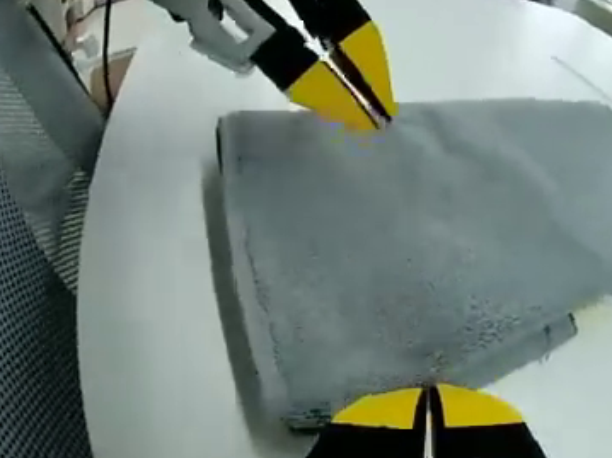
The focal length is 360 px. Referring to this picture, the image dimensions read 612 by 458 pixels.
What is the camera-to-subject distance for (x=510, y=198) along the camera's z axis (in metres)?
0.175

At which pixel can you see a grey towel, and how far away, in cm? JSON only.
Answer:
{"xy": [442, 230], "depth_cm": 16.3}

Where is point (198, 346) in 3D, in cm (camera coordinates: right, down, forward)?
(-4.9, 4.9, 14.6)

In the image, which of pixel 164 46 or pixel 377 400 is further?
pixel 164 46

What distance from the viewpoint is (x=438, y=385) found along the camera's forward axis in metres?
0.101

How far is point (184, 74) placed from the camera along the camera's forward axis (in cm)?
30.4

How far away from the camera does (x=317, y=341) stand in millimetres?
131

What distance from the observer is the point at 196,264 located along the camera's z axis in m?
0.173

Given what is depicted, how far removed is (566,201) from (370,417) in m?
0.176

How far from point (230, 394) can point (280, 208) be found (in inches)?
3.47

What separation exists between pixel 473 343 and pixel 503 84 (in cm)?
30.4

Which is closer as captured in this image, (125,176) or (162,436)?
(162,436)

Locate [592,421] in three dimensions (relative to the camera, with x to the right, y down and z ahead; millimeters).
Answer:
(120, 91, 106)

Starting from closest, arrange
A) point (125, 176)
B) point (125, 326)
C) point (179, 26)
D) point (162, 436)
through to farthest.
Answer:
point (162, 436), point (125, 326), point (125, 176), point (179, 26)

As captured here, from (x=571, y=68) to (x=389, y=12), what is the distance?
0.285m

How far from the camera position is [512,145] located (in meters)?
0.206

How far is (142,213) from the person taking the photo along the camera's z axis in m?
0.195

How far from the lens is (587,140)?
21.2 cm
